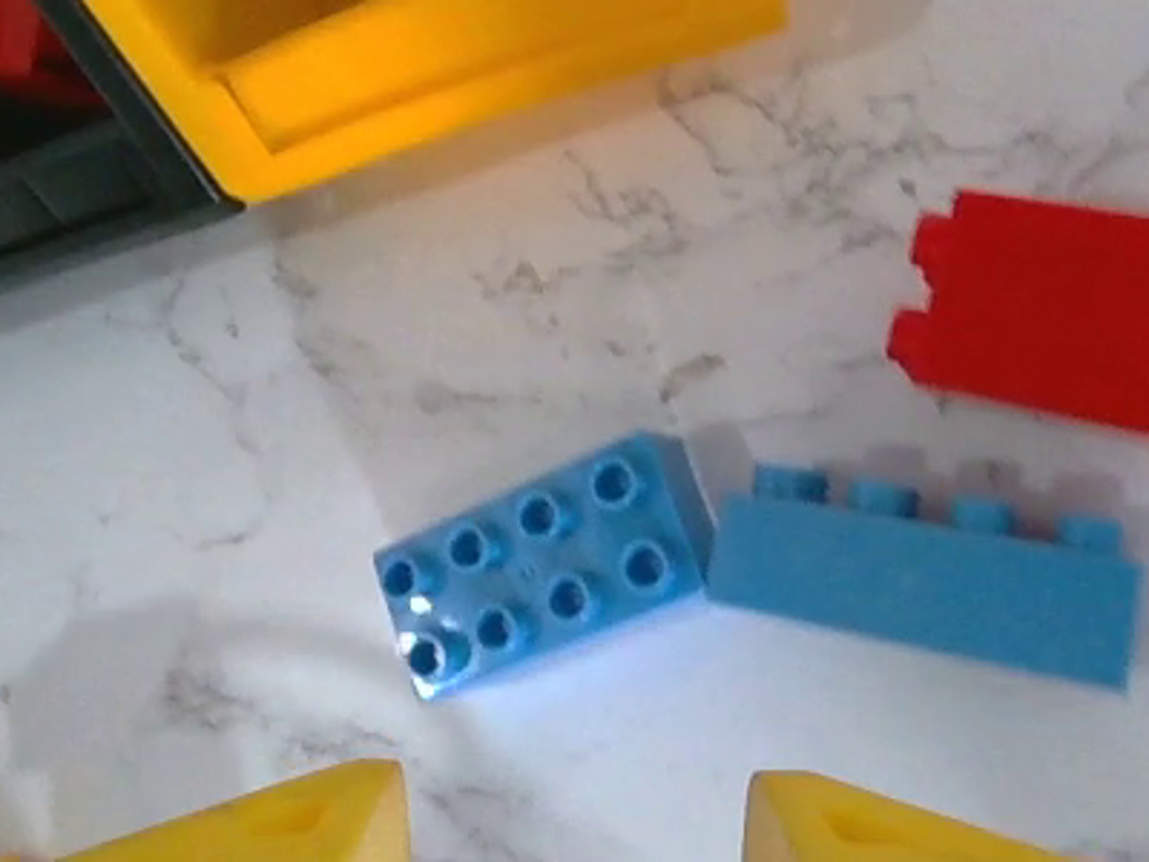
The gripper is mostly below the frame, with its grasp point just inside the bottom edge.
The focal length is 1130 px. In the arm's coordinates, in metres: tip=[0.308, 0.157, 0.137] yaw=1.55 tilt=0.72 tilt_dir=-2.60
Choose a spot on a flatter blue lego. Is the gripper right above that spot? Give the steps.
Flatter blue lego: pixel (932, 576)
Going straight down, the gripper lands at: (871, 689)
Offset right in the image ≈ 0.016 m
Offset up in the image ≈ 0.020 m
Image right, in the arm's axes = (cos(yaw), sin(yaw)) = (cos(1.55), sin(1.55)) = (0.021, 1.000)
Image up, in the arm's axes = (-sin(yaw), cos(yaw)) = (-1.000, 0.021)
Move = offset right × image right + offset up × image up = 0.016 × (0.021, 1.000) + 0.020 × (-1.000, 0.021) = (-0.020, 0.016) m
New position = tip + move = (0.308, 0.157) + (-0.020, 0.016) = (0.288, 0.173) m
Length of the move = √((-0.020)² + 0.016²) = 0.026 m
Lined up (within 0.02 m)? 0.026 ≥ 0.02, so no
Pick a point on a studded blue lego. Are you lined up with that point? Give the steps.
Studded blue lego: pixel (544, 601)
Going straight down, the gripper lands at: (871, 689)
Offset right in the image ≈ -0.053 m
Offset up in the image ≈ 0.016 m
Image right, in the arm's axes = (cos(yaw), sin(yaw)) = (cos(1.55), sin(1.55)) = (0.021, 1.000)
Image up, in the arm's axes = (-sin(yaw), cos(yaw)) = (-1.000, 0.021)
Move = offset right × image right + offset up × image up = -0.053 × (0.021, 1.000) + 0.016 × (-1.000, 0.021) = (-0.017, -0.053) m
New position = tip + move = (0.308, 0.157) + (-0.017, -0.053) = (0.291, 0.104) m
Length of the move = √((-0.017)² + (-0.053)²) = 0.056 m
Lined up (within 0.02 m)? 0.056 ≥ 0.02, so no
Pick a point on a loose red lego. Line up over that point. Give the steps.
Loose red lego: pixel (1067, 308)
Going straight down, the gripper lands at: (871, 689)
Offset right in the image ≈ 0.038 m
Offset up in the image ≈ 0.060 m
Image right, in the arm's axes = (cos(yaw), sin(yaw)) = (cos(1.55), sin(1.55)) = (0.021, 1.000)
Image up, in the arm's axes = (-sin(yaw), cos(yaw)) = (-1.000, 0.021)
Move = offset right × image right + offset up × image up = 0.038 × (0.021, 1.000) + 0.060 × (-1.000, 0.021) = (-0.059, 0.039) m
New position = tip + move = (0.308, 0.157) + (-0.059, 0.039) = (0.249, 0.196) m
Length of the move = √((-0.059)² + 0.039²) = 0.071 m
Lined up before the move (within 0.02 m)? 0.071 ≥ 0.02, so no
